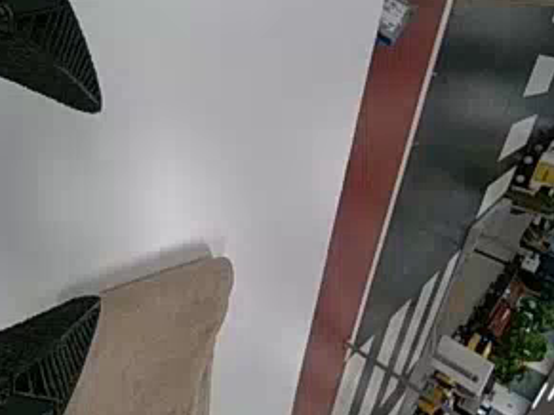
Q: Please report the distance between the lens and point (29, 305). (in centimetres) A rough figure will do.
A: 30 centimetres
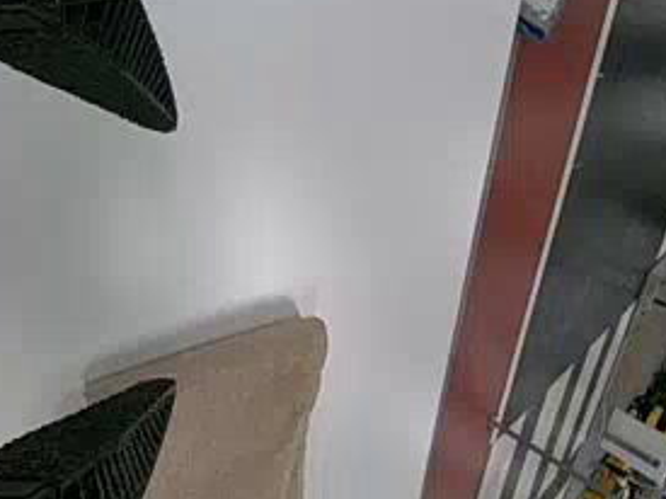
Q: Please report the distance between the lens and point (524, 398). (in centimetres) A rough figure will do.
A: 393 centimetres
